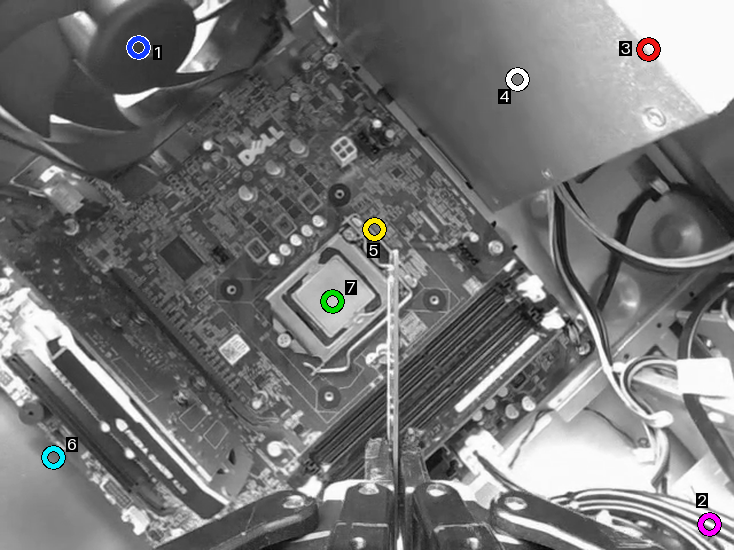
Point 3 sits 4.1 inches from the camera.
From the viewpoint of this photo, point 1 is 5.3 inches away.
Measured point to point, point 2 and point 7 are 7.3 inches apart.
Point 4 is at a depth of 5.9 inches.
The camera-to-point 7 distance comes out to 9.2 inches.
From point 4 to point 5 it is 4.2 inches.
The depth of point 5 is 9.4 inches.
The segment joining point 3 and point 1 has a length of 5.4 inches.
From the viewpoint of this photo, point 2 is 7.1 inches away.
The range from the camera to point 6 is 9.0 inches.
